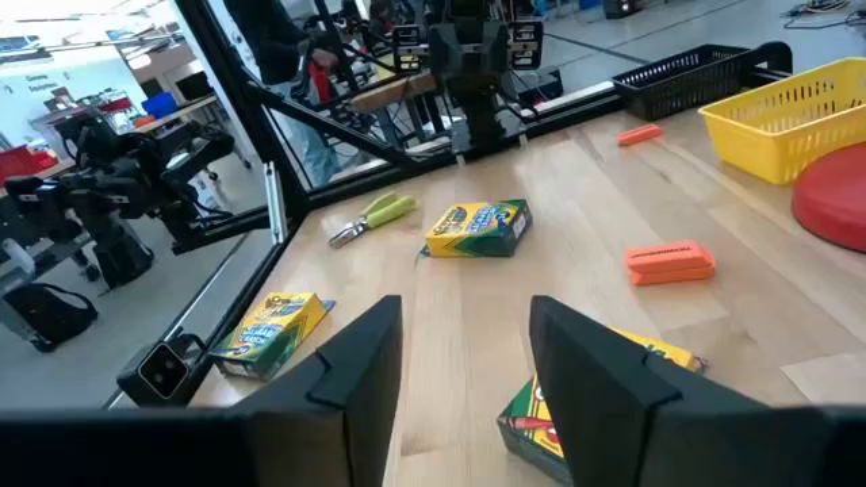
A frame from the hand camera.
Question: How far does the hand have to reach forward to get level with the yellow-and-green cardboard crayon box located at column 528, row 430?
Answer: 9.4 centimetres.

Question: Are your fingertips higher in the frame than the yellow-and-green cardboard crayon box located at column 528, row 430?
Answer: Yes.

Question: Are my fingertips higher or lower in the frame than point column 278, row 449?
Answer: Higher.

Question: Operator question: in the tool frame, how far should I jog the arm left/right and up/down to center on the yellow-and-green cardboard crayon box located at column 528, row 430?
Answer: Right: 4.3 centimetres / down: 12.8 centimetres.

